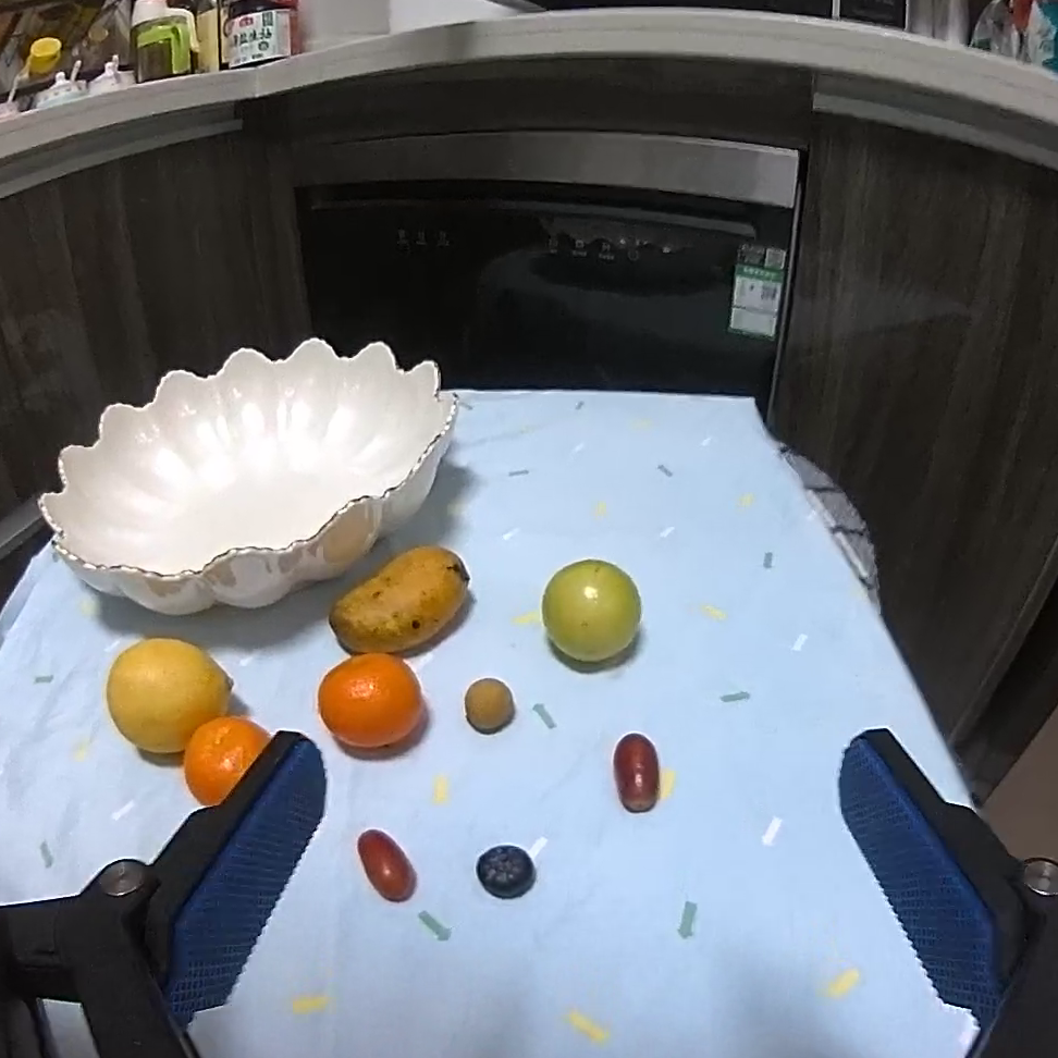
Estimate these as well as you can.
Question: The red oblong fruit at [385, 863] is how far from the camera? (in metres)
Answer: It's roughly 0.226 m from the lens.

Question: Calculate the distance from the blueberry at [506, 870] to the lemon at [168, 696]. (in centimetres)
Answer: Approximately 16.5 cm.

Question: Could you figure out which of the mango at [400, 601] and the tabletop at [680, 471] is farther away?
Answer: The tabletop.

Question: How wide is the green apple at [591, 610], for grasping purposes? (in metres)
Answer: My estimate is 0.048 m.

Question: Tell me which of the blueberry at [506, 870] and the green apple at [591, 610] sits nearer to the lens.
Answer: It looks like the blueberry is nearer.

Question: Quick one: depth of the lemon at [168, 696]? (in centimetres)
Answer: About 25.0 cm.

